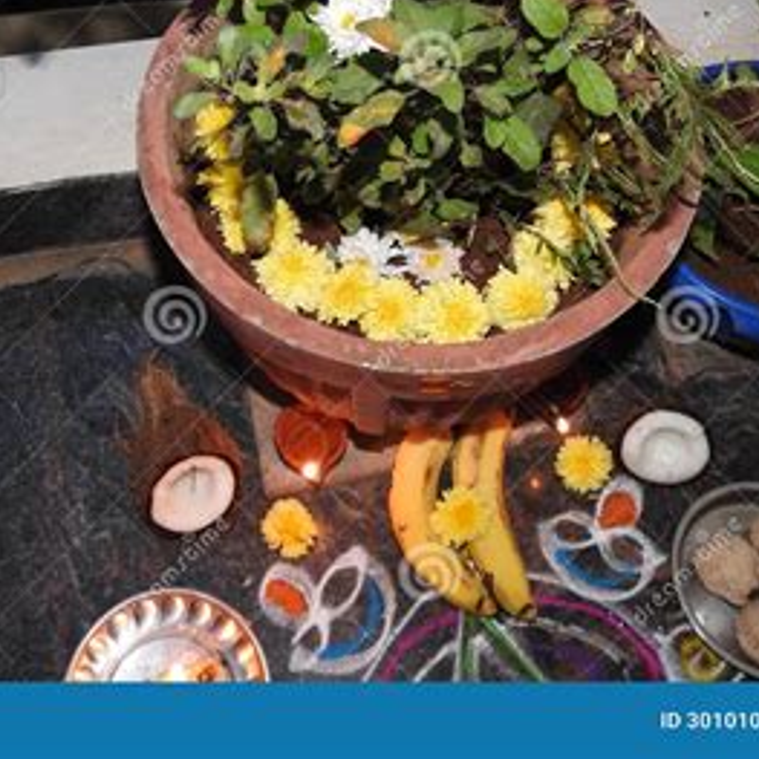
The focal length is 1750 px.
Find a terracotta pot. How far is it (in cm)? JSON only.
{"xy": [350, 356], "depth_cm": 107.9}
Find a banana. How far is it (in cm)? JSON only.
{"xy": [497, 535], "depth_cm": 126.4}
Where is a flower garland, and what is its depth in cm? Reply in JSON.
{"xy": [396, 264], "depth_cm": 117.9}
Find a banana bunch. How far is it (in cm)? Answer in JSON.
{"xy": [480, 555], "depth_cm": 126.2}
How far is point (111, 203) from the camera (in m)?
1.415
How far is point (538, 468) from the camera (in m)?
1.322
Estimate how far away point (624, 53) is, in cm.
110.2
